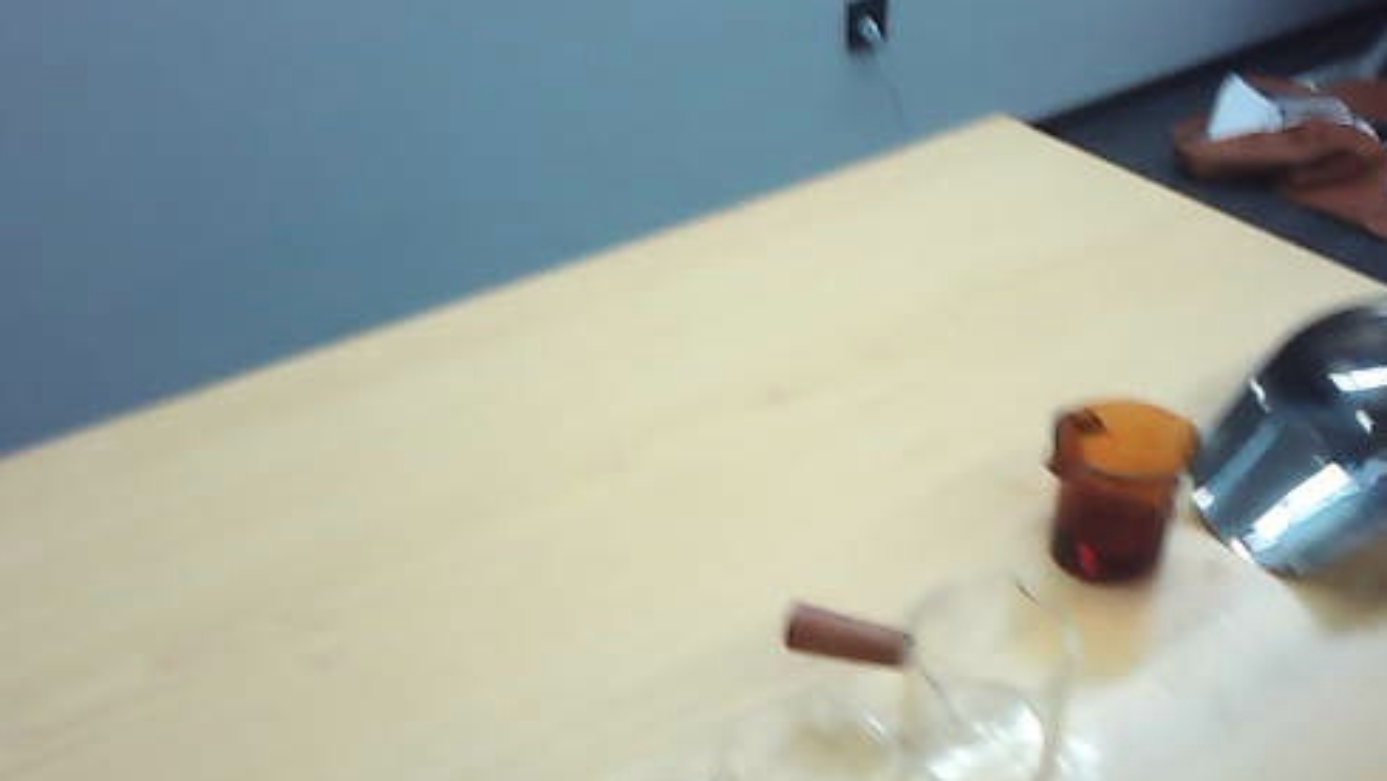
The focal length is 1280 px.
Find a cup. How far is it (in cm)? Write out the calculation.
Position in the image: (1122, 456)
Opposite edges: (1080, 574), (1137, 403)
Size in the image = √((1137 − 1080)² + (574 − 403)²) = 180 px
True size ≈ 7.7 cm
Distance from the camera = focal length × true size / size in the image = 1280 × 7.7 / 180 = 54.8 cm
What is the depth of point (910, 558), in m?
0.572
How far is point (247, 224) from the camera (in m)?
1.652
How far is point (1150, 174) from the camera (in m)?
2.644
